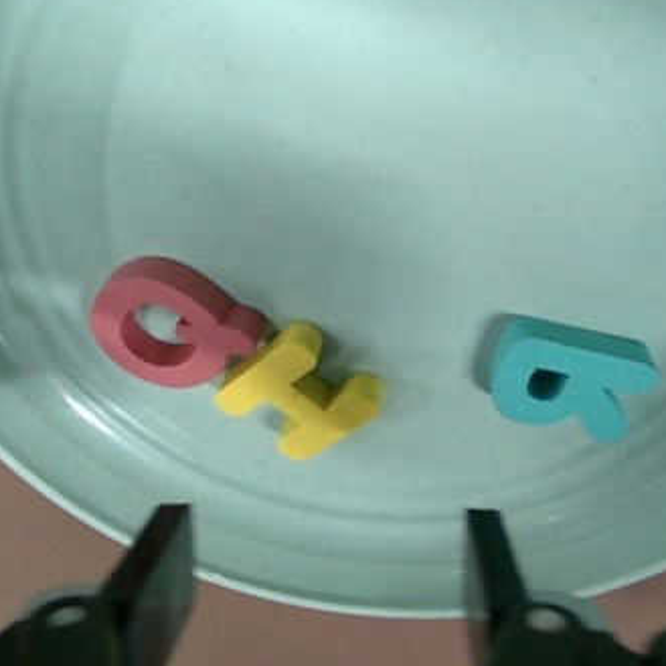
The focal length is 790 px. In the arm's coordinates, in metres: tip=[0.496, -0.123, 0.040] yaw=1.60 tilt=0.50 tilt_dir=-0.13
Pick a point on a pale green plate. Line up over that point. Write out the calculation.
Pale green plate: at (391, 3)
Where the gripper would land: (348, 430)
Gap right in the image ~ 0.012 m
Gap up in the image ~ 0.106 m
Image right, in the arm's axes = (cos(yaw), sin(yaw)) = (cos(1.60), sin(1.60)) = (-0.029, 1.000)
Image up, in the arm's axes = (-sin(yaw), cos(yaw)) = (-1.000, -0.029)
Move = gap right * image right + gap up * image up = 0.012 * (-0.029, 1.000) + 0.106 * (-1.000, -0.029) = (-0.106, 0.009) m
Target = tip + move = (0.496, -0.123) + (-0.106, 0.009) = (0.390, -0.114) m
Distance to move = sqrt((-0.106)**2 + 0.009**2) = 0.106 m
Lined up to begin with (within 0.02 m)? 0.106 >= 0.02, so no
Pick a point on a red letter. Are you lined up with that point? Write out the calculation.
Red letter: at (158, 322)
Where the gripper would land: (348, 430)
Gap right in the image ~ -0.043 m
Gap up in the image ~ 0.032 m
Image right, in the arm's axes = (cos(yaw), sin(yaw)) = (cos(1.60), sin(1.60)) = (-0.029, 1.000)
Image up, in the arm's axes = (-sin(yaw), cos(yaw)) = (-1.000, -0.029)
Move = gap right * image right + gap up * image up = -0.043 * (-0.029, 1.000) + 0.032 * (-1.000, -0.029) = (-0.031, -0.044) m
Target = tip + move = (0.496, -0.123) + (-0.031, -0.044) = (0.465, -0.167) m
Distance to move = sqrt((-0.031)**2 + (-0.044)**2) = 0.054 m
Lined up (within 0.02 m)? 0.054 >= 0.02, so no
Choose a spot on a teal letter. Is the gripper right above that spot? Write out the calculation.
Teal letter: at (569, 373)
Where the gripper would land: (348, 430)
Gap right in the image ~ 0.051 m
Gap up in the image ~ 0.028 m
Image right, in the arm's axes = (cos(yaw), sin(yaw)) = (cos(1.60), sin(1.60)) = (-0.029, 1.000)
Image up, in the arm's axes = (-sin(yaw), cos(yaw)) = (-1.000, -0.029)
Move = gap right * image right + gap up * image up = 0.051 * (-0.029, 1.000) + 0.028 * (-1.000, -0.029) = (-0.029, 0.050) m
Target = tip + move = (0.496, -0.123) + (-0.029, 0.050) = (0.467, -0.073) m
Distance to move = sqrt((-0.029)**2 + 0.050**2) = 0.058 m
Lined up (within 0.02 m)? 0.058 >= 0.02, so no
